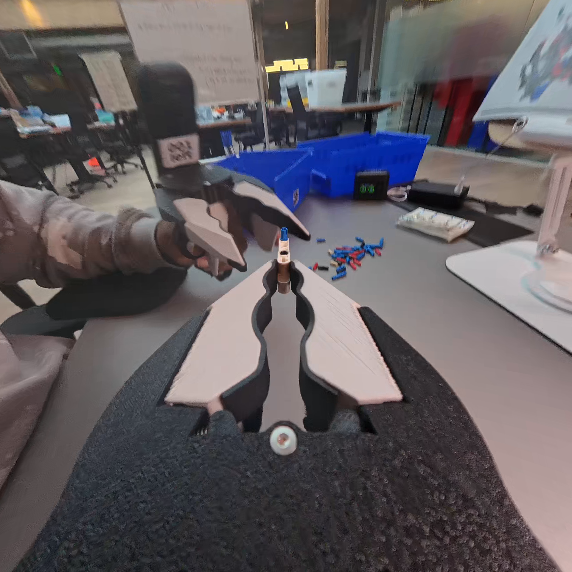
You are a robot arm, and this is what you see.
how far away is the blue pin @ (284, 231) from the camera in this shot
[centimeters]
about 15.6 centimeters
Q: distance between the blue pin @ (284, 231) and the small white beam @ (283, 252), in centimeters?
about 1.8 centimeters
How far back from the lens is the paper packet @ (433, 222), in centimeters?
about 43.6 centimeters
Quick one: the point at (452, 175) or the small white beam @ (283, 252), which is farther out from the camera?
the point at (452, 175)
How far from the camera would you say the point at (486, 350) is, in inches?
about 9.2 inches
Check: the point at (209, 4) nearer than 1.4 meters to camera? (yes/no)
no
